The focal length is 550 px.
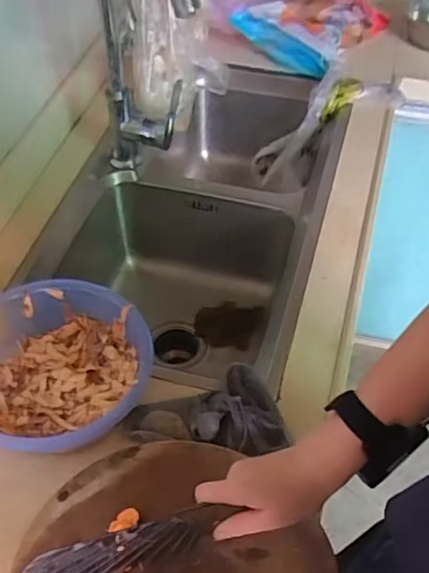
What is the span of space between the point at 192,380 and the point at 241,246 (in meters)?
0.390

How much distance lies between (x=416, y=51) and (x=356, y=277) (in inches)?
25.59

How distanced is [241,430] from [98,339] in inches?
8.35

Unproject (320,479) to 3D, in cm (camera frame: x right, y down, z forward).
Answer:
(8.9, 16.2, 43.6)

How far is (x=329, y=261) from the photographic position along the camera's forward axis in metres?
0.842

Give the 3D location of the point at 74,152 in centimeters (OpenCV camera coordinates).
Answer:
(-23.8, -20.8, 99.9)

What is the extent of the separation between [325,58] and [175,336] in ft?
1.955

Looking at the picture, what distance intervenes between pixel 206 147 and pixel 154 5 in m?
0.353

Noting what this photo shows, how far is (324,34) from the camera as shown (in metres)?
1.202

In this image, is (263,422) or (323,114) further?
(323,114)

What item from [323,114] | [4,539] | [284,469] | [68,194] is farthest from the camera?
[323,114]

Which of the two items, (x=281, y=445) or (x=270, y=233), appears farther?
(x=270, y=233)

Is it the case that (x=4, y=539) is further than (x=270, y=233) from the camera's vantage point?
No

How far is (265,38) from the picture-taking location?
3.949ft

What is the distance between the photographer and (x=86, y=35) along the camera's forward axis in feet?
3.485

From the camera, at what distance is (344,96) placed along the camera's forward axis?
1.125 metres

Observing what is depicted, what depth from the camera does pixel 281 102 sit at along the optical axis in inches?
47.35

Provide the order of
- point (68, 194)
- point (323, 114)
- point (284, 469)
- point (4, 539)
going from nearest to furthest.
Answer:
point (284, 469) < point (4, 539) < point (68, 194) < point (323, 114)

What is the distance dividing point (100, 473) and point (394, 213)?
3.289 ft

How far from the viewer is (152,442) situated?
561 mm

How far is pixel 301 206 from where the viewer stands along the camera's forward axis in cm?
97.6

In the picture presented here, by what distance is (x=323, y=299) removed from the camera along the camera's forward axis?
2.540ft

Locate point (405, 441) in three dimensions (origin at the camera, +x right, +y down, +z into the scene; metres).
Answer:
(0.169, 0.140, 0.473)
